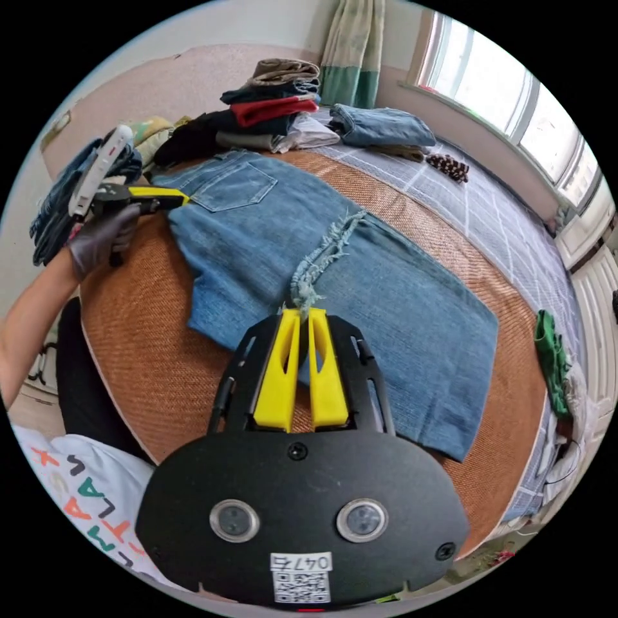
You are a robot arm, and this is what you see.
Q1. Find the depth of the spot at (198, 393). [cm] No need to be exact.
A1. 21 cm

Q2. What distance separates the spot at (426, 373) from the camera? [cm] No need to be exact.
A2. 23 cm

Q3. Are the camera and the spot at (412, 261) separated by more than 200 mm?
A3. yes

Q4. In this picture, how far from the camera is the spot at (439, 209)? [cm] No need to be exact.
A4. 41 cm

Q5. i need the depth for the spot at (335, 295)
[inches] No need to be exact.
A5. 10 in

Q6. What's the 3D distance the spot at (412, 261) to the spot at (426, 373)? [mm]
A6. 208 mm

